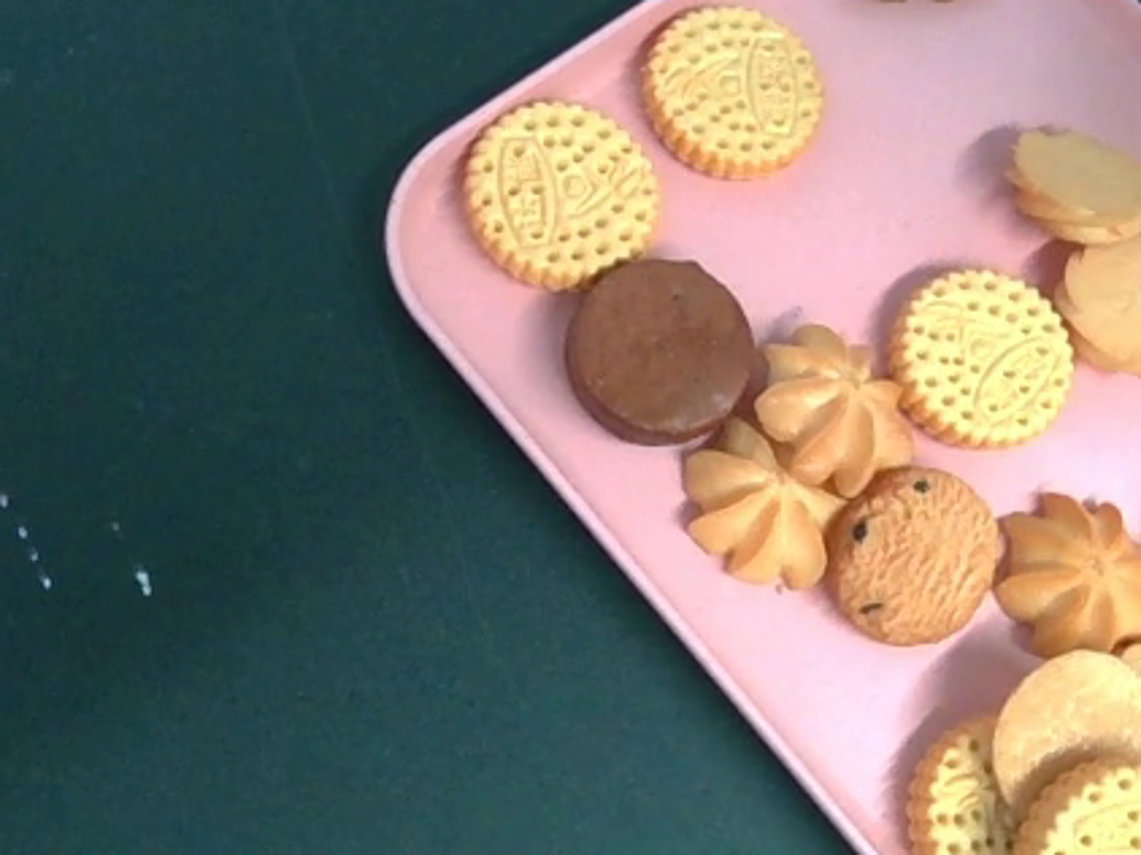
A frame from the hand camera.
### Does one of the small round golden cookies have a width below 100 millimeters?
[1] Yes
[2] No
[1] Yes

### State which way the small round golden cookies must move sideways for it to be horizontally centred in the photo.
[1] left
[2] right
[1] left

